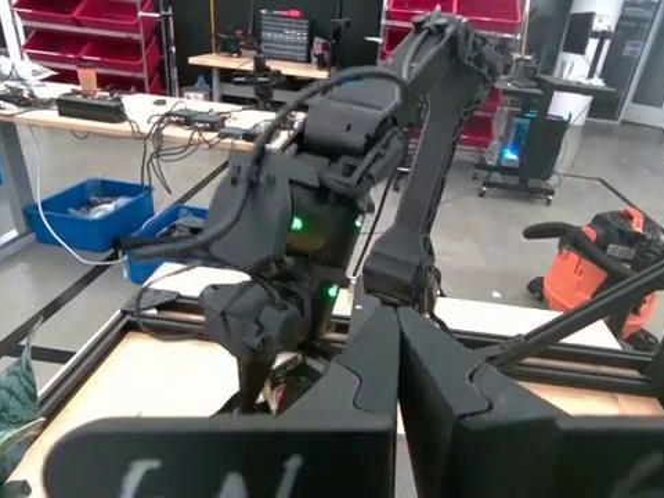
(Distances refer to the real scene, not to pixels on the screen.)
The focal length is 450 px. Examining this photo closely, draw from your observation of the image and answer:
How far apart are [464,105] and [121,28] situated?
14.139 feet

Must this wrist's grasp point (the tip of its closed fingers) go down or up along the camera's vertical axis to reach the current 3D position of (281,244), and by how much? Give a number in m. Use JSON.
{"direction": "up", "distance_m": 0.023}

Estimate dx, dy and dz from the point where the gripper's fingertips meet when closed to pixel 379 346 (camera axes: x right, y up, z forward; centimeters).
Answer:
(-0.7, 0.2, -2.7)

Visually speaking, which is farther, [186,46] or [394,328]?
[186,46]

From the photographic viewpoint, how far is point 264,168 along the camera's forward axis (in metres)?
0.29

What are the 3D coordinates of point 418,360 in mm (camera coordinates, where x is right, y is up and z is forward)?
(15, -20, 79)

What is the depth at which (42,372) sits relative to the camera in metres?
1.65

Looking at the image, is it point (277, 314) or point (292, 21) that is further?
point (292, 21)

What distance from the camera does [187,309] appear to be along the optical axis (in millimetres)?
659

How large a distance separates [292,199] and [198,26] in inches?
184.09

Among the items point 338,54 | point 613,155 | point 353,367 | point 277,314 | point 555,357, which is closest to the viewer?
point 353,367

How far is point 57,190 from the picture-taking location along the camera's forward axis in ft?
9.19

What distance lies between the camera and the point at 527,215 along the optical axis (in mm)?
3413

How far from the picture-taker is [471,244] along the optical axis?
2.89 meters

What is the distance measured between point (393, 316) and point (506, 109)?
4.04 m

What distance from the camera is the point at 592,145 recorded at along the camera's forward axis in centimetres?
507.0

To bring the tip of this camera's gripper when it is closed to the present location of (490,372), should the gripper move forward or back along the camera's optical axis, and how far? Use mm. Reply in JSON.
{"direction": "back", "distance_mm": 38}

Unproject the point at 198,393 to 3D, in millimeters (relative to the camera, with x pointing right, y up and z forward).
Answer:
(-157, -170, 533)

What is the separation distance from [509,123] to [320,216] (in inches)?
152.67

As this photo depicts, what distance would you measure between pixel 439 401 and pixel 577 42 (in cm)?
406.1

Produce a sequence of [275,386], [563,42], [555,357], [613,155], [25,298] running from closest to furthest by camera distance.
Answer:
[275,386], [555,357], [25,298], [563,42], [613,155]

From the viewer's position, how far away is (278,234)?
0.28 meters

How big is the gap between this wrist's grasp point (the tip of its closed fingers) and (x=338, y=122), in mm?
272

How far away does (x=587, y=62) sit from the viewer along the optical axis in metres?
3.36

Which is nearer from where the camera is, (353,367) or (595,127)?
(353,367)

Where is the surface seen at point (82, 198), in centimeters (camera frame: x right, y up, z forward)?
(-147.8, 29.9, 272.7)

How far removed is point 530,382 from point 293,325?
0.41 m
